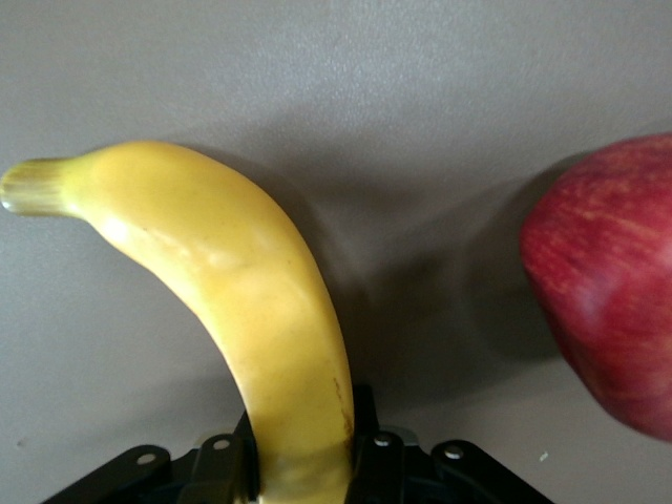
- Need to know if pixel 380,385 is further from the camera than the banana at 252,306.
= Yes.
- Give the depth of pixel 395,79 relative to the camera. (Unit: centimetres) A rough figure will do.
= 12
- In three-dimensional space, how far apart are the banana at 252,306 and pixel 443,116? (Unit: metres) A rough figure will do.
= 0.08
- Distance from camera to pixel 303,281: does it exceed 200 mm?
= No.
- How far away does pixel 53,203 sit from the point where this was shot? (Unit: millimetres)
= 120
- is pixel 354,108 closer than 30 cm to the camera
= Yes.
